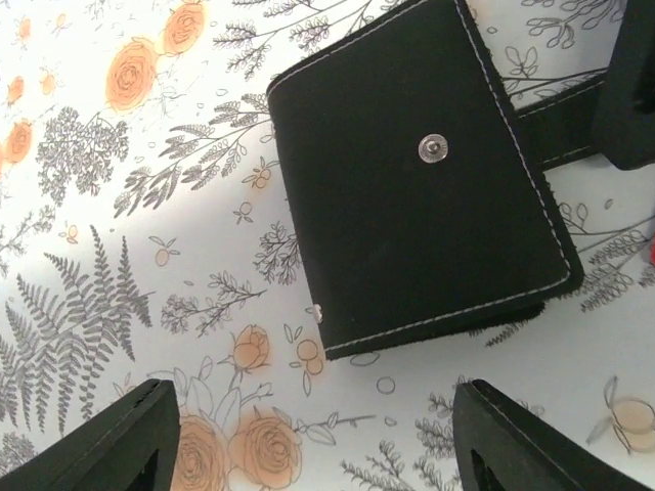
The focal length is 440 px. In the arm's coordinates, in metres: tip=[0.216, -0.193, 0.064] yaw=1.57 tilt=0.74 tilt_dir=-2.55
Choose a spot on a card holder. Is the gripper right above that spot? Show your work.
Card holder: pixel (417, 174)
Going straight down, the gripper lands at: (401, 370)
Offset right in the picture ≈ 0.012 m
Offset up in the picture ≈ 0.062 m
Picture right, in the arm's axes = (cos(yaw), sin(yaw)) = (cos(1.57), sin(1.57)) = (0.001, 1.000)
Picture up, in the arm's axes = (-sin(yaw), cos(yaw)) = (-1.000, 0.001)
Move = offset right × picture right + offset up × picture up = 0.012 × (0.001, 1.000) + 0.062 × (-1.000, 0.001) = (-0.062, 0.012) m
New position = tip + move = (0.216, -0.193) + (-0.062, 0.012) = (0.154, -0.181) m
Length of the move = √((-0.062)² + 0.012²) = 0.063 m
Lined up (within 0.02 m)? 0.063 ≥ 0.02, so no
